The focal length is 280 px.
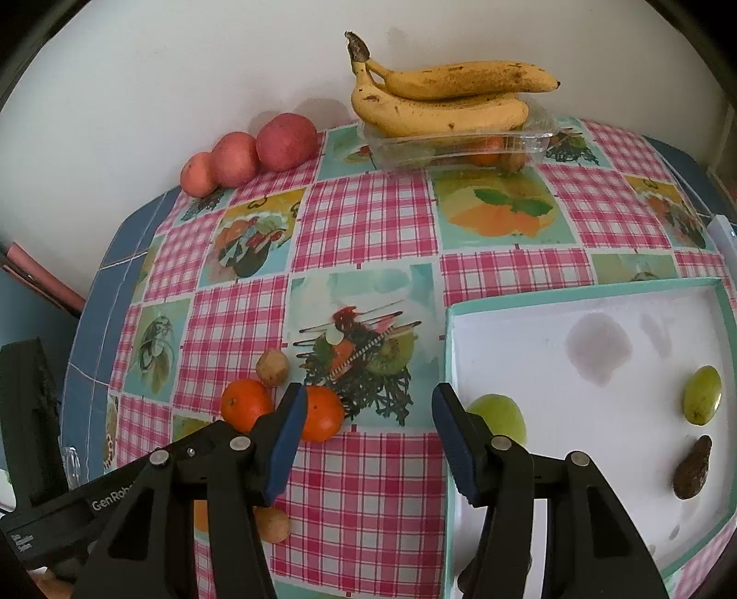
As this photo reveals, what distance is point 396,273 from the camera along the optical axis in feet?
0.687

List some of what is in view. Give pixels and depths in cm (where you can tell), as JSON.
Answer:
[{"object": "white tray", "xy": [449, 350], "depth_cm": 15.4}, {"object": "clear plastic box", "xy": [461, 143]}, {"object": "dark fruit", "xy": [691, 470]}, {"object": "orange", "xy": [323, 413], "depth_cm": 15.9}]

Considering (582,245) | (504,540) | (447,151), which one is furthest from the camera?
(447,151)

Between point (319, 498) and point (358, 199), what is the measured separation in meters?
0.252

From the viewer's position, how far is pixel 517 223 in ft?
0.649

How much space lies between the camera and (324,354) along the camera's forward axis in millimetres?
202

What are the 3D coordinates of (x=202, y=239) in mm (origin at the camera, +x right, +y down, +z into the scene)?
(-204, -95, 299)

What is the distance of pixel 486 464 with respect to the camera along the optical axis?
0.065 m

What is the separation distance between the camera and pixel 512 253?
0.188m

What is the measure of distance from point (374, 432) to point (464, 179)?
9.11 inches

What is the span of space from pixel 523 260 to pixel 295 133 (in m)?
0.279

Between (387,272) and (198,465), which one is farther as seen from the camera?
(387,272)

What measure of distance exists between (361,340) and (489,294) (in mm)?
96

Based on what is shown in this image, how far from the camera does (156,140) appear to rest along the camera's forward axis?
0.324 metres

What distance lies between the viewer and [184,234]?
32.1 centimetres

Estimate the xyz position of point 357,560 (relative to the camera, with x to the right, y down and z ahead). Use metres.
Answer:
(-0.007, 0.161, 0.136)

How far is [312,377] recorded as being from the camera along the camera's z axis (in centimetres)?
19.8

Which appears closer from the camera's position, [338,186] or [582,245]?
[582,245]
